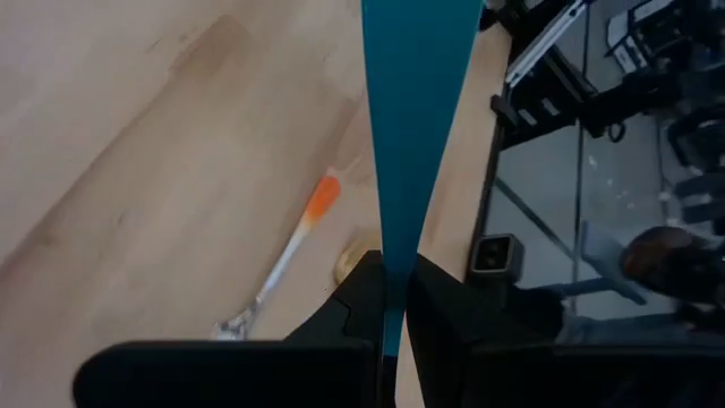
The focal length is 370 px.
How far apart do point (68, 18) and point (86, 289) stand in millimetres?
172

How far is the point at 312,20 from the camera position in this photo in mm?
356

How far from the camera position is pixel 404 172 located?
0.233 feet

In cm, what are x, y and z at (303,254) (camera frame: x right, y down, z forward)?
(-5.0, 3.8, 29.4)

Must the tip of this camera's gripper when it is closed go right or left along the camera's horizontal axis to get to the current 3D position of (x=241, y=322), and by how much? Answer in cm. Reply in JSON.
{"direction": "left", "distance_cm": 9.6}

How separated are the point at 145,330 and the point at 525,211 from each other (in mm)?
2104

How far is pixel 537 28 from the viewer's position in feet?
1.920

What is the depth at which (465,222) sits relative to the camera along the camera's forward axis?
429 mm

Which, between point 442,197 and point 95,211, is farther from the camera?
point 442,197

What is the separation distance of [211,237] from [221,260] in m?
0.017

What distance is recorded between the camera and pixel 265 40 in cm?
31.9

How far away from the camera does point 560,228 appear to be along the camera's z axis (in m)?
2.244

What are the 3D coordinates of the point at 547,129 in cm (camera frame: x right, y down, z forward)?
(36.7, -15.6, 73.3)

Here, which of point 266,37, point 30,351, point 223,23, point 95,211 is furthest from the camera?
point 266,37

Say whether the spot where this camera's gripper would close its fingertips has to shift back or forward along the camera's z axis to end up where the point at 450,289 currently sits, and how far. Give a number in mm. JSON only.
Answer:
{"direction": "back", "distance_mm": 31}

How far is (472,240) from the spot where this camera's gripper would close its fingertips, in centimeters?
34.2

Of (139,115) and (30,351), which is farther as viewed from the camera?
(139,115)

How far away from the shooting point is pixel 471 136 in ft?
1.566

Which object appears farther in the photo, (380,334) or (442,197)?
(442,197)

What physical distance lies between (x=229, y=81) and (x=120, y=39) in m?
0.074

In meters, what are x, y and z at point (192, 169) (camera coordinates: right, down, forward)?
(-0.122, -0.027, 0.257)

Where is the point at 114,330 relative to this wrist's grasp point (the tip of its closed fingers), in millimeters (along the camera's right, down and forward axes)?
(-155, 52, 101)

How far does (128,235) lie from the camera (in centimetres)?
22.5

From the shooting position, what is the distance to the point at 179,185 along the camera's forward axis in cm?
25.0

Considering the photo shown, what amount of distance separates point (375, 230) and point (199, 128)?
0.172 metres

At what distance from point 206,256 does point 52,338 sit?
0.292 feet

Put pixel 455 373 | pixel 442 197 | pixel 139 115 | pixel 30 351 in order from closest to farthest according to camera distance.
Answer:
pixel 455 373 < pixel 30 351 < pixel 139 115 < pixel 442 197
